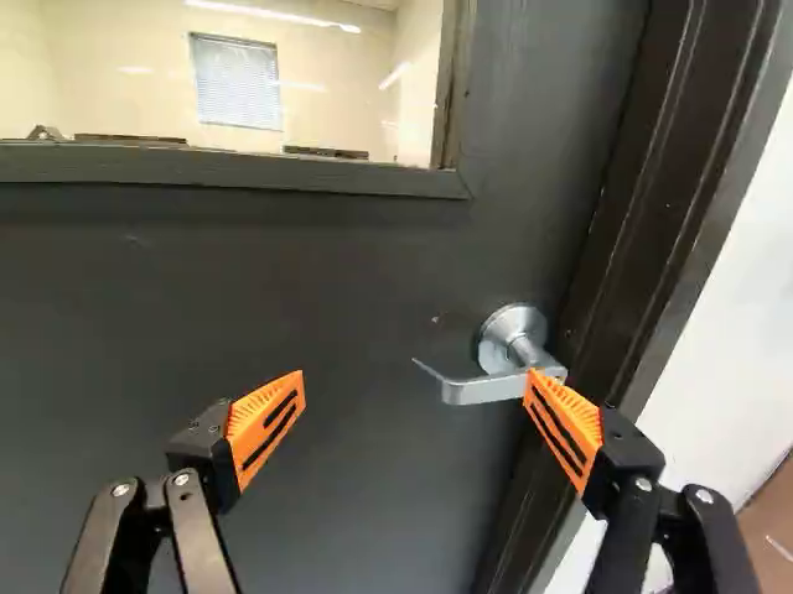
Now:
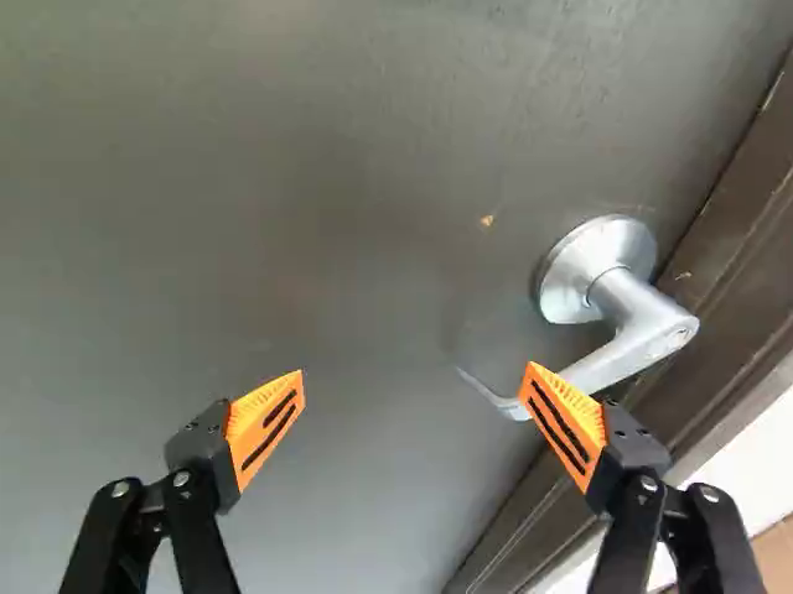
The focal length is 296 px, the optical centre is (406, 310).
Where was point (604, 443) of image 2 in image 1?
moved
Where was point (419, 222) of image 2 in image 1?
[395, 323]
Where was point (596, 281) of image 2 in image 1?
[510, 344]
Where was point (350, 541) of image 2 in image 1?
[363, 573]
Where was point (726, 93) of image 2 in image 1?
[566, 230]
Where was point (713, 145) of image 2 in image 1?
[566, 257]
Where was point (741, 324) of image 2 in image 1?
[604, 362]
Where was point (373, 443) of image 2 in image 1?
[377, 477]
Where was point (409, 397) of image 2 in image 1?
[400, 437]
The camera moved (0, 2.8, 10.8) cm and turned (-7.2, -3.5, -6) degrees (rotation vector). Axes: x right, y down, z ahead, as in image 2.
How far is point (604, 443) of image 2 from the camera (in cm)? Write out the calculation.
Same point in image 1: it moved, so can't triangulate
Estimated depth: about 11.5 cm
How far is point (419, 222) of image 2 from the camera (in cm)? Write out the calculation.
Same point in image 1: (395, 323)
Lens distortion: small
Corrected for the turn = (395, 323) rotated by (7.2, 3.5, 6) degrees = (414, 286)
Parallax in y = 286 - 222 = 64 px
Pixels from centre = 286 - 310 = -24 px
Depth = (focal length * move down - pixels from centre * move ahead) / parallax = (296 * 2.8 - (-24) * 10.8) / 64 = (828.8 - (-259.2)) / 64 = 1088 / 64 = 17.0 cm
